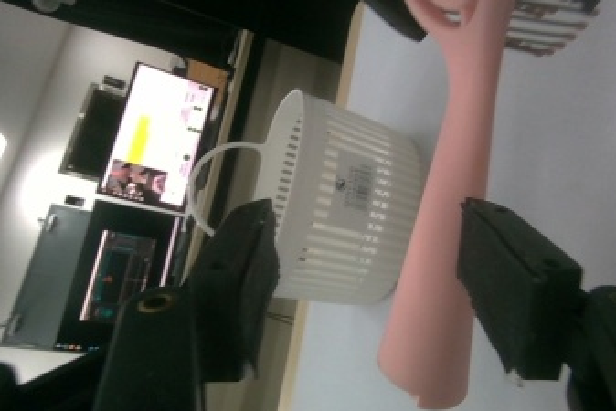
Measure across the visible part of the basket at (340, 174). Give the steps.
True size ≈ 17.8 cm
Opposite edges: (276, 112), (389, 291)
Apparent size = sqrt((389 - 276)^2 + (291 - 112)^2) = 212 px
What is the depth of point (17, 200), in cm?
330.1
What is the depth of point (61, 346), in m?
1.524
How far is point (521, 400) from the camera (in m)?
0.178
